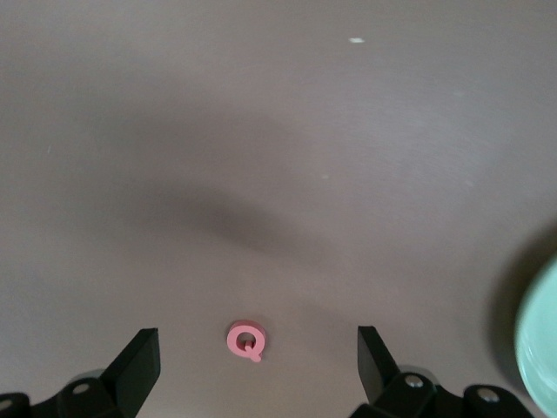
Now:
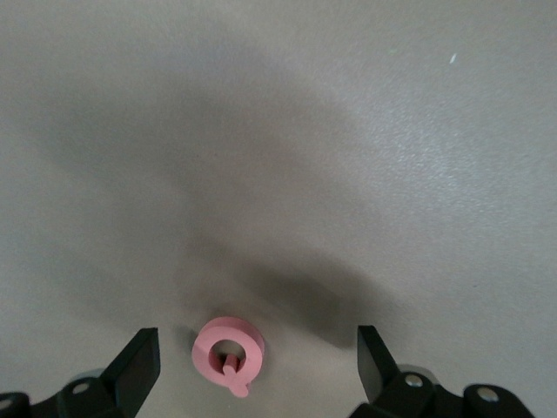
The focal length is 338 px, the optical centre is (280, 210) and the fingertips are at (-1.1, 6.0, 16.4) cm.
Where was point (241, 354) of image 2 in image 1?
[254, 339]
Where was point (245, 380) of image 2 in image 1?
[258, 352]
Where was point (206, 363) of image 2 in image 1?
[235, 345]
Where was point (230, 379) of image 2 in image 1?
[249, 353]
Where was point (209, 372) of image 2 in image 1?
[237, 350]
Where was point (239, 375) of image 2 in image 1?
[254, 350]
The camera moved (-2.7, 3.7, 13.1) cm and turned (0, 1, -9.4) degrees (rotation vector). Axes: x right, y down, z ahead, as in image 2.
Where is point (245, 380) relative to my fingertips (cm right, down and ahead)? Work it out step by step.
In image 1: (258, 352)
Lens distortion: small
With the camera's turn undone = (258, 352) rotated by (0, -1, 9.4) degrees = (229, 346)
Parallax in y = 346 - 380 = -34 px
Pixels from centre = 346 - 210 = 136 px
Depth = (focal length * move down - pixels from centre * move ahead) / parallax = (338 * 3.7 - 136 * 13.1) / (-34) = (1250.6 - 1781.6) / (-34) = -531 / (-34) = 15.6 cm
Right of the camera = (x - centre x) * depth / focal length = (245 - 280) * 15.6 / 338 = -1.6 cm
Down from the camera = (y - centre y) * depth / focal length = (380 - 210) * 15.6 / 338 = 7.8 cm
Offset = (right, down, depth) - fingertips = (-1.6, 7.8, 15.6) - (-1.1, 6.0, 16.4) = (-0.5, 1.8, -0.8) cm
Would closing now pinch that exact spot? no
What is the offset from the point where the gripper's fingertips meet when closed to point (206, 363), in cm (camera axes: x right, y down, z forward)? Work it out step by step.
In image 1: (235, 345)
Lens distortion: small
With the camera's turn undone = (235, 345) rotated by (0, -1, 9.4) degrees = (207, 336)
Parallax in y = 336 - 363 = -27 px
Pixels from centre = 336 - 210 = 126 px
Depth = (focal length * move down - pixels from centre * move ahead) / parallax = (338 * 3.7 - 126 * 13.1) / (-27) = (1250.6 - 1650.6) / (-27) = -400 / (-27) = 14.8 cm
Right of the camera = (x - centre x) * depth / focal length = (206 - 280) * 14.8 / 338 = -3.2 cm
Down from the camera = (y - centre y) * depth / focal length = (363 - 210) * 14.8 / 338 = 6.7 cm
Offset = (right, down, depth) - fingertips = (-3.2, 6.7, 14.8) - (-1.1, 6.0, 16.4) = (-2.1, 0.7, -1.6) cm
Would closing now pinch that exact spot? maybe
